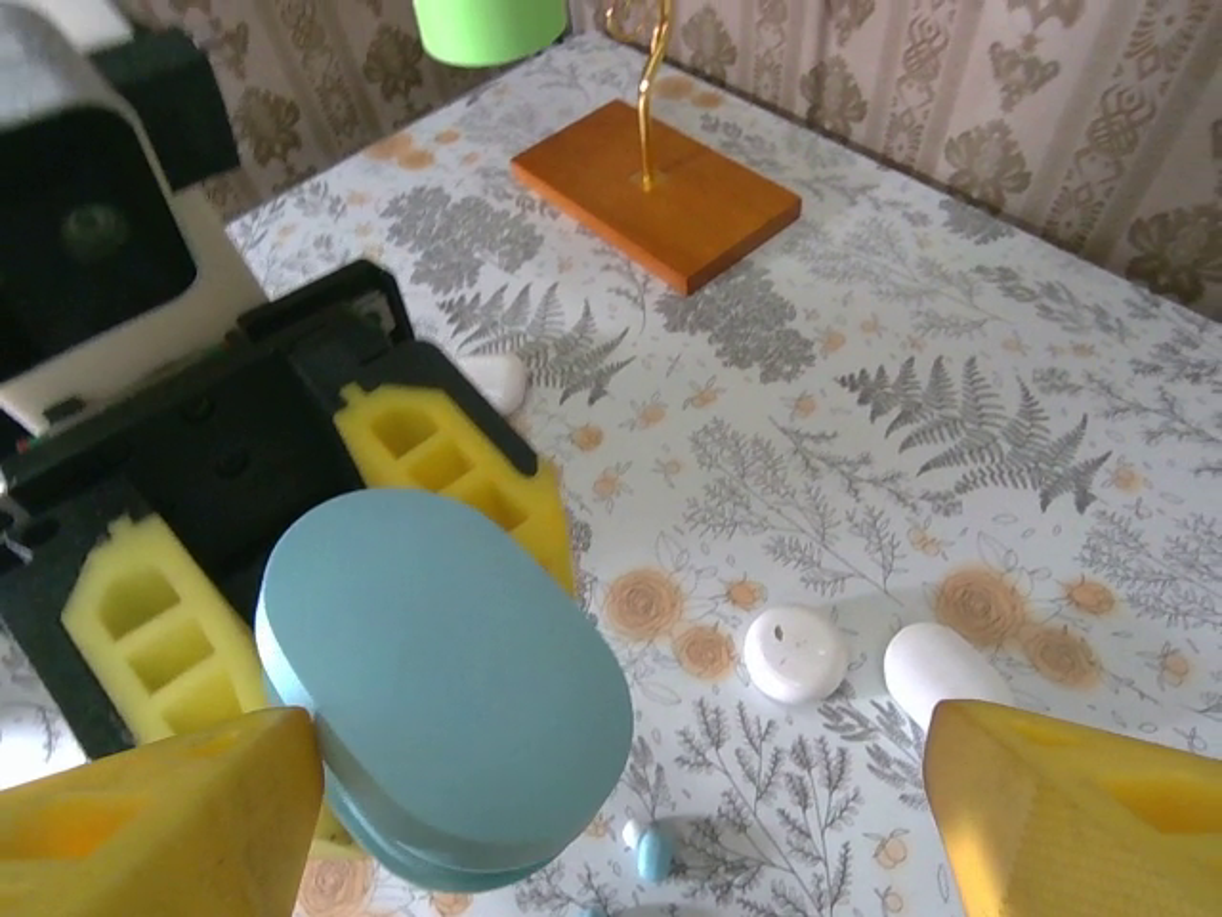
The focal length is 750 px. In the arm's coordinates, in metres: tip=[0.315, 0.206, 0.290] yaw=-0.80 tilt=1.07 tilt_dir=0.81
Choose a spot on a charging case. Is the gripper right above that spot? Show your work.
Charging case: at (468, 702)
Where the gripper would land: (633, 769)
Gap right in the picture ≈ -0.021 m
Gap up in the picture ≈ 0.007 m
Picture right, in the arm's axes = (cos(yaw), sin(yaw)) = (cos(-0.80), sin(-0.80)) = (0.697, -0.717)
Picture up, in the arm's axes = (-sin(yaw), cos(yaw)) = (0.717, 0.697)
Move = gap right × picture right + gap up × picture up = -0.021 × (0.697, -0.717) + 0.007 × (0.717, 0.697) = (-0.010, 0.020) m
Goal = tip + move = (0.315, 0.206) + (-0.010, 0.020) = (0.305, 0.226) m
Distance to move = √((-0.010)² + 0.020²) = 0.022 m
Lined up (within 0.02 m)? 0.022 ≥ 0.02, so no
